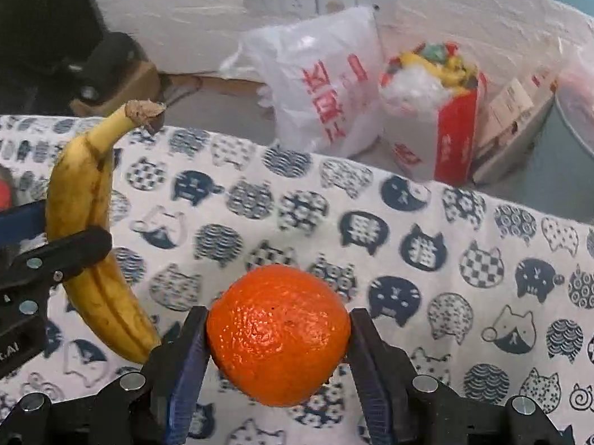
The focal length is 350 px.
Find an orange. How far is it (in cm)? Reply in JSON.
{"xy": [278, 329], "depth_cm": 9.6}
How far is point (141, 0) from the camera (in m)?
0.735
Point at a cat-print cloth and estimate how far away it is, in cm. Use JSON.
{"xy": [503, 299], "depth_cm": 22.3}
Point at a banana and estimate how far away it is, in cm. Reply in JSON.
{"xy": [102, 297], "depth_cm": 16.6}
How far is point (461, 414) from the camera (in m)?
0.062
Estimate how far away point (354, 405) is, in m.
0.216
